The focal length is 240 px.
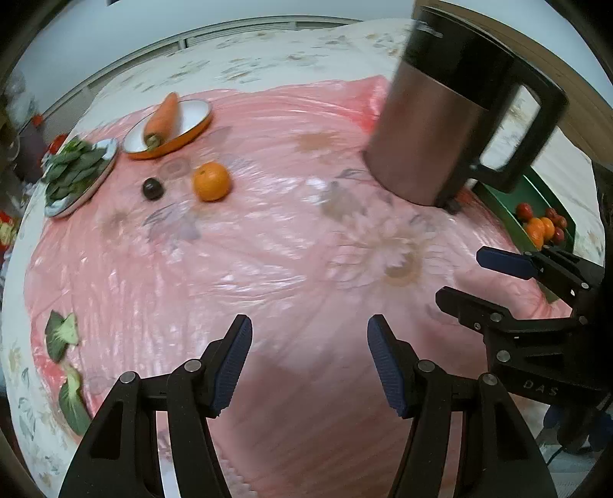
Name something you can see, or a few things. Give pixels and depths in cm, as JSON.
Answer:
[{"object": "small dark fruit", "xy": [152, 189], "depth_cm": 22.9}, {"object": "carrot", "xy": [163, 121], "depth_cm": 26.4}]

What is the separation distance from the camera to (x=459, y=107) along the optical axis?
156 millimetres

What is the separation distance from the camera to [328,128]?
0.314 m

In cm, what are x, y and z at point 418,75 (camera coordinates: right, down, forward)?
(10.9, -18.1, 16.0)

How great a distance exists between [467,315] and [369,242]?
0.408 ft

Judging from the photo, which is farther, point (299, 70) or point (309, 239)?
point (299, 70)

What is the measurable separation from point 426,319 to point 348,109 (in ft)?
1.120

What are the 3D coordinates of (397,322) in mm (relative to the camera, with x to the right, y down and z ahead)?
(76, 54, 184)

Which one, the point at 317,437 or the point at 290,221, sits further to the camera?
the point at 290,221

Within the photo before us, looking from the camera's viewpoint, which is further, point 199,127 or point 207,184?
point 199,127

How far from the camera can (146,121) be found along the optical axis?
31.8 cm

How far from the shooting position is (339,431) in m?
0.139

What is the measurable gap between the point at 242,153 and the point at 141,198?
144mm

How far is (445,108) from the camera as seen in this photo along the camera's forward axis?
16.6 centimetres

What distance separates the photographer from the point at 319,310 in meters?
0.187

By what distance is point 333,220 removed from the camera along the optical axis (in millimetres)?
232

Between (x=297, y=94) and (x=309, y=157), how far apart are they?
0.648ft

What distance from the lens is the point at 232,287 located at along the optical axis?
0.193m
